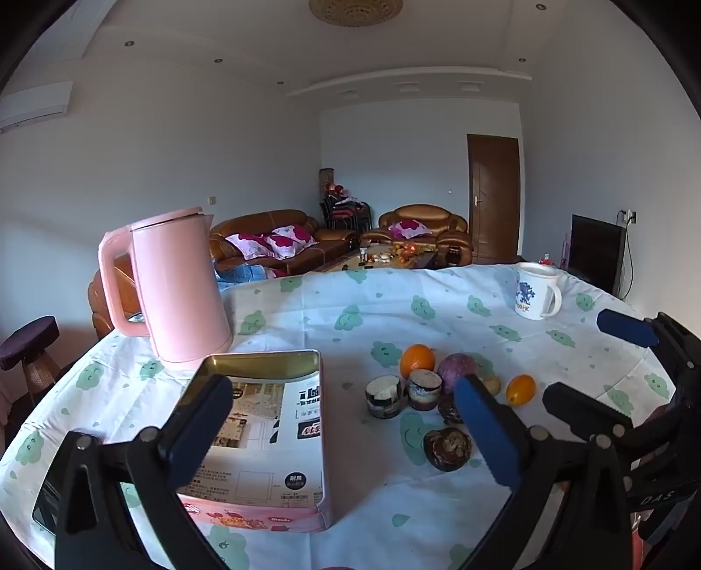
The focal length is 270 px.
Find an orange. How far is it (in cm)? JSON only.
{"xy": [417, 357], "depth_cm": 30.0}
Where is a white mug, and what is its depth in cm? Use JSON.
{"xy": [536, 286], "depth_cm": 40.5}
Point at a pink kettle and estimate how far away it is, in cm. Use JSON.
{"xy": [186, 323], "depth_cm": 33.6}
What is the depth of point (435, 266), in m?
2.44
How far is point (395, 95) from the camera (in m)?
3.41
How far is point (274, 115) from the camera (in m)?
3.15
